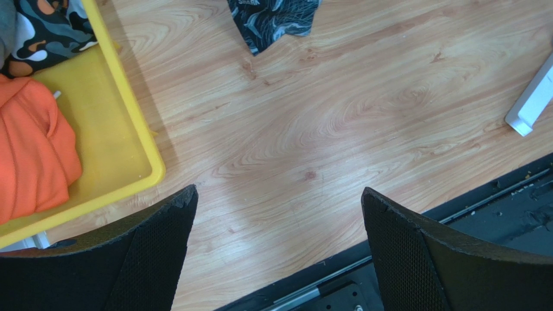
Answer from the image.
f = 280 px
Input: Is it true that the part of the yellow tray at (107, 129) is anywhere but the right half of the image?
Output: Yes
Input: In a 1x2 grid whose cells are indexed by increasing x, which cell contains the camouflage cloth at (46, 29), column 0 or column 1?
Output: Column 0
